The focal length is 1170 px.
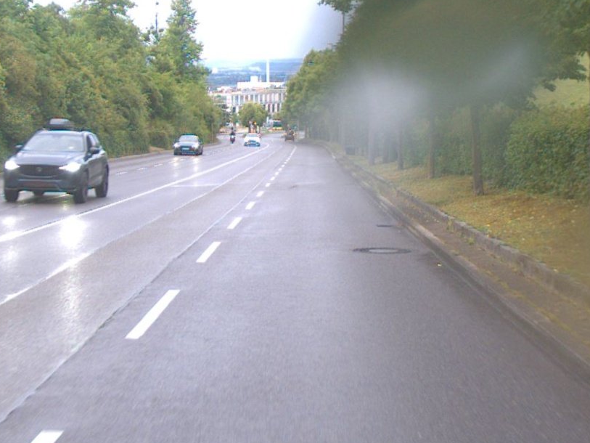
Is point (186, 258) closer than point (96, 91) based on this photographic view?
Yes

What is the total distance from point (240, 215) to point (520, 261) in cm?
1244

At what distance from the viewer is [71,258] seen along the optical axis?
15.5m

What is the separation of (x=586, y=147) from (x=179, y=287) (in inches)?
274

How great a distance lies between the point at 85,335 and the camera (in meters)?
9.51

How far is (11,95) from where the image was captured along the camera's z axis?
47.3 metres

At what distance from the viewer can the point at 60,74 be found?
62098 millimetres

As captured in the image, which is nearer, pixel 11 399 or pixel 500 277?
pixel 11 399

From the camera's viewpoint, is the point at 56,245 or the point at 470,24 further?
the point at 56,245

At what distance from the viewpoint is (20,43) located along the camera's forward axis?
50.6 m

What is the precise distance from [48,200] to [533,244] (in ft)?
57.6

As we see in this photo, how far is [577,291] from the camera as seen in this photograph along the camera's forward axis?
10.5 meters

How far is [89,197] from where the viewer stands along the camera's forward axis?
2866 centimetres

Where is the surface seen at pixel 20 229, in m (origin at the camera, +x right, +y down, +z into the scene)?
(-4.73, 0.12, 20.37)

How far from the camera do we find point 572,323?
9330mm

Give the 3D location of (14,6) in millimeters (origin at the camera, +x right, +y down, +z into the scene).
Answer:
(-14746, -10787, 61260)

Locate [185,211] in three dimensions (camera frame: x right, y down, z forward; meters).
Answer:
(-2.41, -0.21, 25.84)

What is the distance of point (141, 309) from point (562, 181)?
9.78m

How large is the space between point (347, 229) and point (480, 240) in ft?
18.8

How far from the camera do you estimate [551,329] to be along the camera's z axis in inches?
366

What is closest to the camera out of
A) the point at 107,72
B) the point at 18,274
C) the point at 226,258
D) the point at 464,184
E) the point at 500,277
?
the point at 500,277

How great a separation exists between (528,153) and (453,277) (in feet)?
25.9

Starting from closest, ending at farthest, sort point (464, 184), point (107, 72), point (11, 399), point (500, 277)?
point (11, 399) < point (500, 277) < point (464, 184) < point (107, 72)
